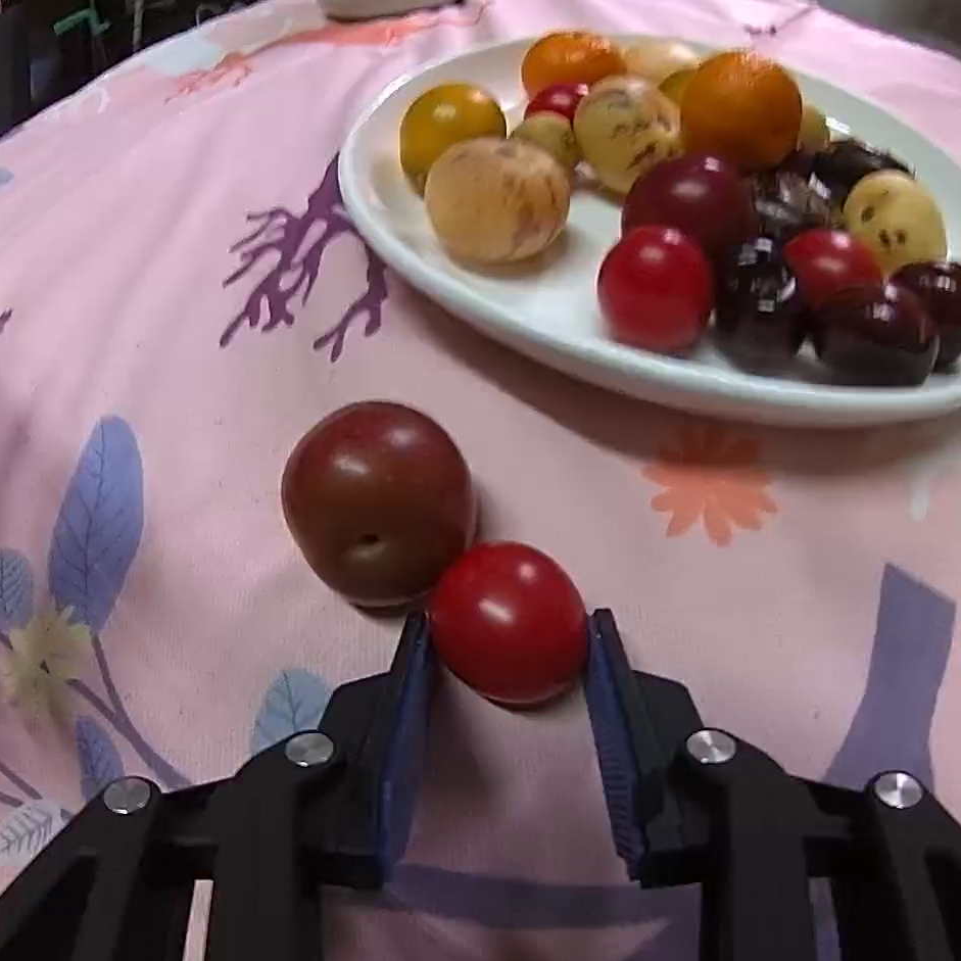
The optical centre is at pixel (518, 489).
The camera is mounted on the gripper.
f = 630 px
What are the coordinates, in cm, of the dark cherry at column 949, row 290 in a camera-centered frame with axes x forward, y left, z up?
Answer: (13.6, -11.9, 4.9)
